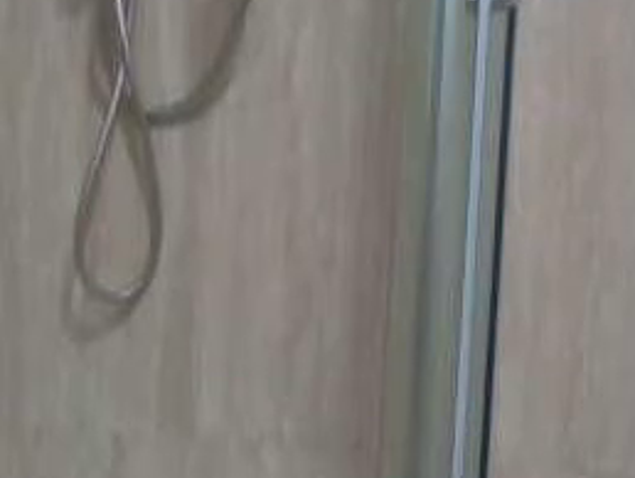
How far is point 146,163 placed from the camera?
113.9 cm

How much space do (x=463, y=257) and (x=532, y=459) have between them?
0.509 metres

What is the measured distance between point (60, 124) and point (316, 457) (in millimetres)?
506

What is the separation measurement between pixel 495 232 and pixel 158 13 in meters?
0.593

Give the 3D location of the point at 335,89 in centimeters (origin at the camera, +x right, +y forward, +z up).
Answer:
(2.8, 115.5, 15.9)

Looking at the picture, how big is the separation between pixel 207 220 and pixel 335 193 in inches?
7.27

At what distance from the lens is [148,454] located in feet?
3.714

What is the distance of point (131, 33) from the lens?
114.2 cm

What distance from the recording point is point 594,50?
3.838 ft

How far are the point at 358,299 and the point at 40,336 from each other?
452mm

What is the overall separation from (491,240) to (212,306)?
495mm

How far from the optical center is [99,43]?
3.735 feet

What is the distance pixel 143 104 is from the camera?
3.742 ft

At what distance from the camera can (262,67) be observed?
115.1cm

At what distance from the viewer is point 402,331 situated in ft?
3.768

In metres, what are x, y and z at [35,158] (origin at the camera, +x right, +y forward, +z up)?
(-0.396, 1.131, 0.084)

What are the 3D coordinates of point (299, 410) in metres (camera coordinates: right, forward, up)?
(-0.025, 1.141, -0.184)

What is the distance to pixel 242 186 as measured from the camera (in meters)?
1.145
